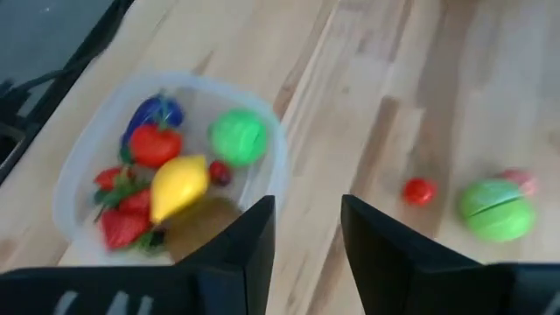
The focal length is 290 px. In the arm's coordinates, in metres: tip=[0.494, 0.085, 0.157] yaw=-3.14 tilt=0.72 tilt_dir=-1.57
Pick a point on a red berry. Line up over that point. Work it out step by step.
Red berry: at (419, 192)
Spot straight below the gripper: (297, 240)
Error right in the picture ≈ 0.110 m
Error up in the picture ≈ 0.042 m
Picture right, in the arm's axes = (cos(yaw), sin(yaw)) = (cos(-3.14), sin(-3.14)) = (-1.000, -0.002)
Picture up, in the arm's axes = (-sin(yaw), cos(yaw)) = (0.002, -1.000)
Move = error right * picture right + error up * picture up = 0.110 * (-1.000, -0.002) + 0.042 * (0.002, -1.000) = (-0.110, -0.042) m
New position = tip + move = (0.494, 0.085) + (-0.110, -0.042) = (0.384, 0.043) m
Length of the move = sqrt((-0.110)^2 + (-0.042)^2) = 0.118 m
Lined up before the move (within 0.02 m)? 0.118 >= 0.02, so no
